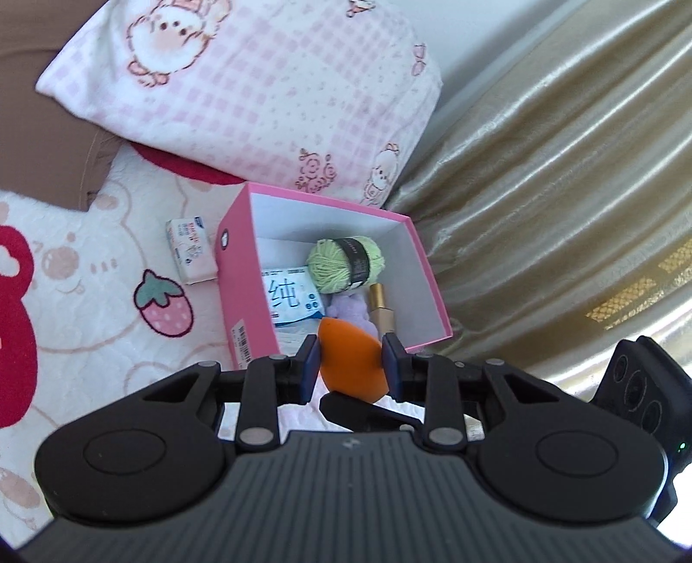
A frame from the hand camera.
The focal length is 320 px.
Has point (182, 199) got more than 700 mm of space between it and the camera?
No
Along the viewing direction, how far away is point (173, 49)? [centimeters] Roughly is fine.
I'd estimate 25 cm.
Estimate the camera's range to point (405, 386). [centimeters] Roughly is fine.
Around 10 cm.
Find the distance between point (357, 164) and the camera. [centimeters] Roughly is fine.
The depth is 55 cm.
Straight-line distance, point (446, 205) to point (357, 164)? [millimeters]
Straight line: 372 mm.
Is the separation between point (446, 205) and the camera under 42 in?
Yes
